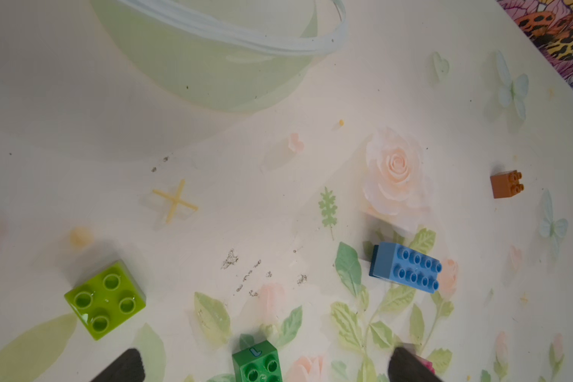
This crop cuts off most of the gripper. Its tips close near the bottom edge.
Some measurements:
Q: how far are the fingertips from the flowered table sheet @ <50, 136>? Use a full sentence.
Measured at the fingertips, my distance to the flowered table sheet @ <50, 136> is 18 cm.
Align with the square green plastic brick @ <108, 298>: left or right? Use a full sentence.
In this image, the square green plastic brick @ <108, 298> sits on the gripper's left.
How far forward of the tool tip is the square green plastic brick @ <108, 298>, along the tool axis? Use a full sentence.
The forward offset of the square green plastic brick @ <108, 298> from the gripper's fingertips along the approach axis is 5 cm.
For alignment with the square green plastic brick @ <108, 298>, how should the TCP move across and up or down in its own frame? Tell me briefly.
You'd move 10 cm to the left and 2 cm down.
